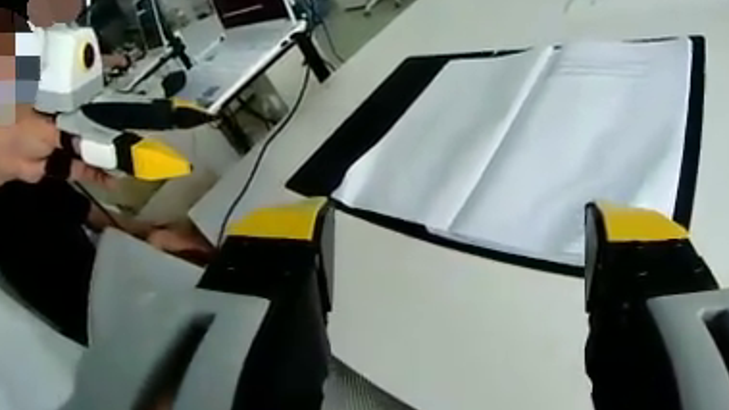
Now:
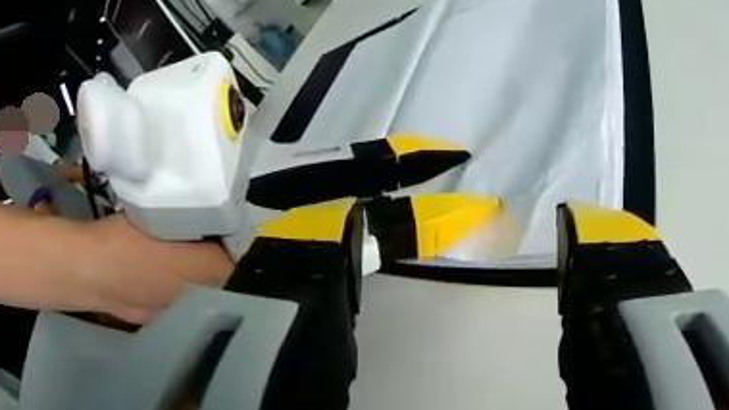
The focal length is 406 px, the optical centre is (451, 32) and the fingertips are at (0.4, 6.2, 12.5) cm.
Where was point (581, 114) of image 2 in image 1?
[649, 189]
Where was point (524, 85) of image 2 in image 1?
[607, 155]
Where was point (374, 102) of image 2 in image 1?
[475, 127]
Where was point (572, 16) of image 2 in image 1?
[652, 113]
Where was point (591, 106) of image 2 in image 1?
[651, 187]
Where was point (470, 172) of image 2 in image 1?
[555, 206]
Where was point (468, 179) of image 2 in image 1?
[551, 210]
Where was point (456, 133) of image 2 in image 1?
[556, 176]
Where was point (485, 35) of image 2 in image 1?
[585, 103]
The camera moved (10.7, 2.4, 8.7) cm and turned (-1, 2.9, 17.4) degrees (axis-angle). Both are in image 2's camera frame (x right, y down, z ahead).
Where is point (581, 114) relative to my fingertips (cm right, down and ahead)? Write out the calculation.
Match in image 1: (649, 189)
Lens distortion: too large to triangulate
Depth by eye ~ 20.3 cm
Right of the camera ~ 6.9 cm
Down from the camera ~ 4.3 cm
From the fingertips = (right, down, depth) - fingertips = (6.9, 4.3, 20.3) - (0.4, 6.2, 12.5) = (6.5, -1.9, 7.8) cm
Is that point where the fingertips would close? no
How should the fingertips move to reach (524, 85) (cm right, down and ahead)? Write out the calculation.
Match in image 1: (607, 155)
Lens distortion: too large to triangulate
Depth by eye ~ 25.3 cm
Right of the camera = (x - centre x) * depth / focal length = (524 - 451) * 25.3 / 406 = 4.5 cm
Down from the camera = (y - centre y) * depth / focal length = (85 - 32) * 25.3 / 406 = 3.3 cm
From the fingertips = (right, down, depth) - fingertips = (4.5, 3.3, 25.3) - (0.4, 6.2, 12.5) = (4.1, -2.9, 12.8) cm
Is that point where the fingertips would close? no
